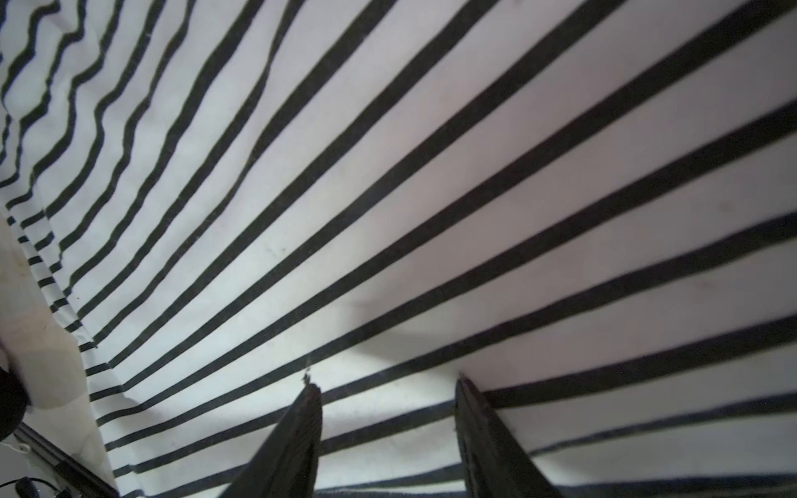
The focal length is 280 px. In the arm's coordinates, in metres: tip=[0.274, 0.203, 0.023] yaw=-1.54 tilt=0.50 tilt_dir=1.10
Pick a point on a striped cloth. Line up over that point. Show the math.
Striped cloth: at (383, 196)
Where the gripper would land: (399, 371)
Gap right in the picture: about -0.005 m
Gap up in the picture: about 0.062 m
Picture right, in the arm's axes = (cos(yaw), sin(yaw)) = (cos(-1.54), sin(-1.54)) = (0.031, -1.000)
Picture up, in the arm's axes = (-sin(yaw), cos(yaw)) = (1.000, 0.031)
Move = gap right * picture right + gap up * picture up = -0.005 * (0.031, -1.000) + 0.062 * (1.000, 0.031) = (0.062, 0.007) m
New position = tip + move = (0.274, 0.203) + (0.062, 0.007) = (0.336, 0.210) m
Distance to move = sqrt(0.062^2 + 0.007^2) = 0.062 m
Lined up before the move (within 0.02 m)? 0.062 >= 0.02, so no
